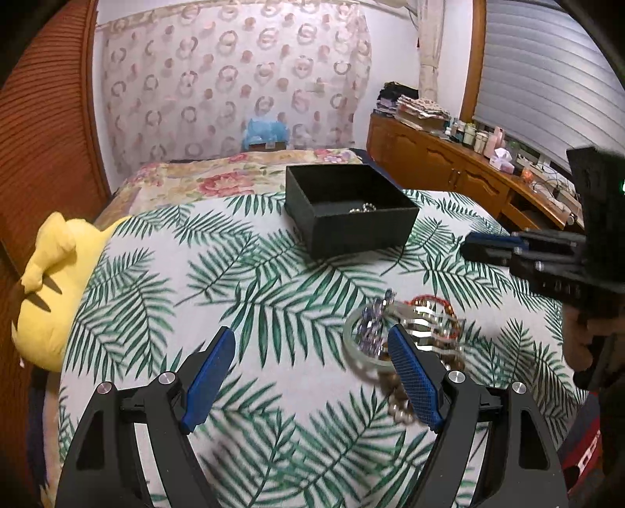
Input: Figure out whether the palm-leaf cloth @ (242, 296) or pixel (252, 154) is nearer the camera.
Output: The palm-leaf cloth @ (242, 296).
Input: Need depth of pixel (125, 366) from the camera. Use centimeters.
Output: Around 14.7 centimeters.
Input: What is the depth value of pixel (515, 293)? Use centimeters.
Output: Around 24.6 centimeters.
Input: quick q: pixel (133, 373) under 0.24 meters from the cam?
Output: Yes.
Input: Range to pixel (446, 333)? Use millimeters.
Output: Around 197 millimeters.
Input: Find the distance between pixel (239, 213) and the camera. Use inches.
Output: Around 12.3 inches.
